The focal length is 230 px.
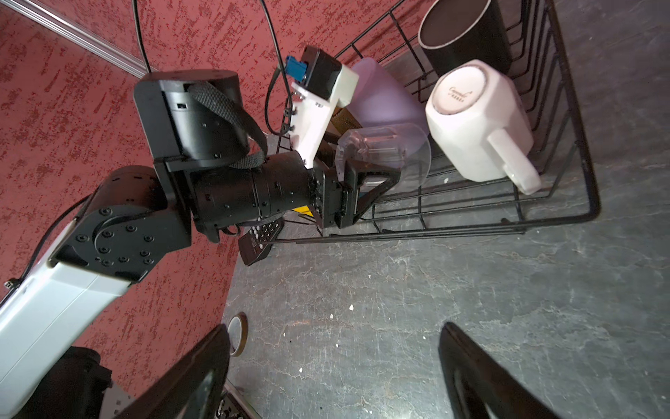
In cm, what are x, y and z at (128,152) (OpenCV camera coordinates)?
(-56.6, -13.5, 65.7)

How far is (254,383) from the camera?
520 millimetres

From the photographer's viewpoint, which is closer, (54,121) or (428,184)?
(428,184)

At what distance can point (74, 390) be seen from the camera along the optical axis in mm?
260

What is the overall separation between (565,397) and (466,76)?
0.920 feet

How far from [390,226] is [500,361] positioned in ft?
0.657

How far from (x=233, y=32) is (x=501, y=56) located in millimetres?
532

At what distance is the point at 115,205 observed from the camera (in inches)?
6.60

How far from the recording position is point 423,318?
0.309 m

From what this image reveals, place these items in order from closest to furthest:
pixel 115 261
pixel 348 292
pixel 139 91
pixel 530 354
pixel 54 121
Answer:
pixel 139 91, pixel 115 261, pixel 530 354, pixel 348 292, pixel 54 121

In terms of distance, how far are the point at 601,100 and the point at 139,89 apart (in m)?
0.420

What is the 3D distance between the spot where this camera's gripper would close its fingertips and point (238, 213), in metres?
0.149

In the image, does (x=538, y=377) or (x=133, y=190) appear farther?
(x=538, y=377)

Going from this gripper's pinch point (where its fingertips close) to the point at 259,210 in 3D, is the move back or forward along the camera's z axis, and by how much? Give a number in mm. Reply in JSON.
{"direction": "forward", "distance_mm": 125}

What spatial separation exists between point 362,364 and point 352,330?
0.150 feet

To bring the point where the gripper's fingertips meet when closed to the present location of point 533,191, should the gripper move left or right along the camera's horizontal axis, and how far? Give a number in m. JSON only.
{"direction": "right", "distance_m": 0.193}

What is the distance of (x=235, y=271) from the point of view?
29.55 inches

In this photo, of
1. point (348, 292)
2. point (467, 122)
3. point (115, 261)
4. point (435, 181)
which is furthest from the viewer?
point (348, 292)

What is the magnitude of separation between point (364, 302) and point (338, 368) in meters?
0.108

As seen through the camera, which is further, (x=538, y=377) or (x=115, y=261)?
(x=538, y=377)

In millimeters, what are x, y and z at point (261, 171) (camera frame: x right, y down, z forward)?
(-65, -28, 220)

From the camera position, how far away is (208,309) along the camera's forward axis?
76.1 centimetres

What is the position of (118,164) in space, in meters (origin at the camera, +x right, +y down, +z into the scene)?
(-0.579, -0.099, 0.640)

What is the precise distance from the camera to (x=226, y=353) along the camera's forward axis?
0.096 meters

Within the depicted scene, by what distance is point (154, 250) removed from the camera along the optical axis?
0.187 m

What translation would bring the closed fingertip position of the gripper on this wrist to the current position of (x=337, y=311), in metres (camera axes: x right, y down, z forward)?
(0.013, 0.127, 0.319)

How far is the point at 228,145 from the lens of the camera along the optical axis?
184 mm
